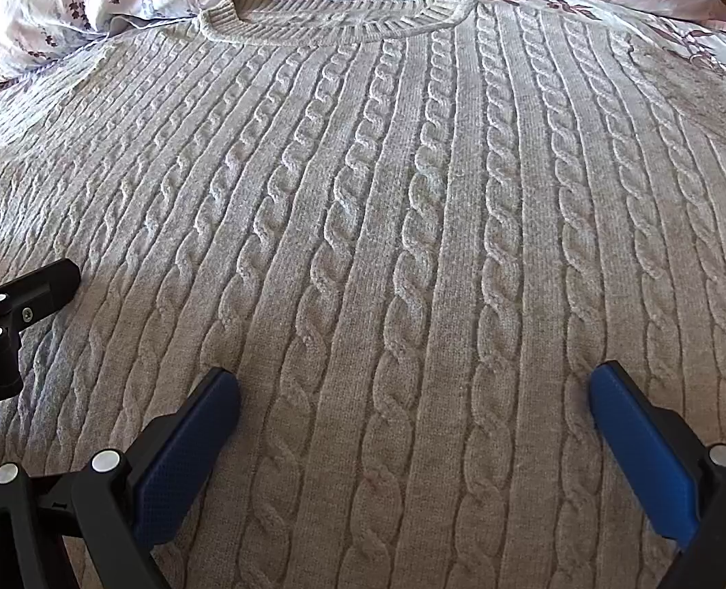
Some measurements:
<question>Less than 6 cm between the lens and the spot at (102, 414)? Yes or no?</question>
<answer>No.</answer>
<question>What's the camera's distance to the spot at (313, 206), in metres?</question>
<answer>Approximately 0.138 m.</answer>
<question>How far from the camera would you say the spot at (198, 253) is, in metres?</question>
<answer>Around 0.133 m.</answer>
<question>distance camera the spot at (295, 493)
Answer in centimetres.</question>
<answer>It's 9.4 cm away.</answer>
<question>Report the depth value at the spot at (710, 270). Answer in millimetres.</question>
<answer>The depth is 106 mm.</answer>
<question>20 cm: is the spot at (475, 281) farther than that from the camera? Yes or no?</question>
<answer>No.</answer>
